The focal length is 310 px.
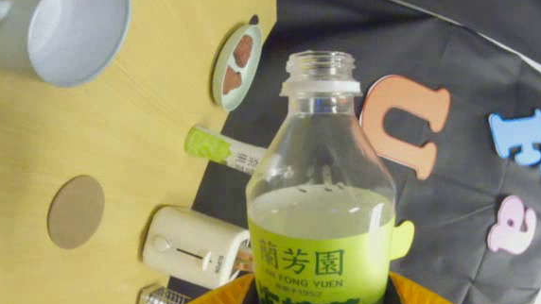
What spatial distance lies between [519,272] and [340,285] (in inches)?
47.86

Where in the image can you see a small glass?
(161, 300)

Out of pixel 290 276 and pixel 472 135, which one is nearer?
pixel 290 276

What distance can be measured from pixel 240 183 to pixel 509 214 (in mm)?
916

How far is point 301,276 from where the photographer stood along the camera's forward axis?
11.3cm

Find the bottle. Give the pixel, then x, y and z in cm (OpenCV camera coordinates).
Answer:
[322, 225], at (1.8, 3.1, 10.9)

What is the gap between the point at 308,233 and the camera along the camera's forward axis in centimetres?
11.0

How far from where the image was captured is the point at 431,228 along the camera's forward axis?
2.635ft

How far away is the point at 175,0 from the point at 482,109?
38.46 inches

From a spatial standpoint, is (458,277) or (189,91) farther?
(458,277)

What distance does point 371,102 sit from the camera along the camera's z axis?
82.6 cm

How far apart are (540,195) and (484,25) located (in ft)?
2.57

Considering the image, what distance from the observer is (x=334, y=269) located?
109 millimetres

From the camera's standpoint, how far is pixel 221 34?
0.63 meters

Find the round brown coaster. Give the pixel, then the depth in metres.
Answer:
(77,211), 0.374 metres

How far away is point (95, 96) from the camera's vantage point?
1.157 ft

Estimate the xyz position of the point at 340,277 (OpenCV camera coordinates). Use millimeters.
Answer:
(26, 57, 110)

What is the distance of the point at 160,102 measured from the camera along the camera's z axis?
52.5cm

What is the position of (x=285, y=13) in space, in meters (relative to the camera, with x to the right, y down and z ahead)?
(0.028, -0.499, 0.868)

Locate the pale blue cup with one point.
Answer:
[56,28]

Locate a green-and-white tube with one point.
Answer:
(224,148)
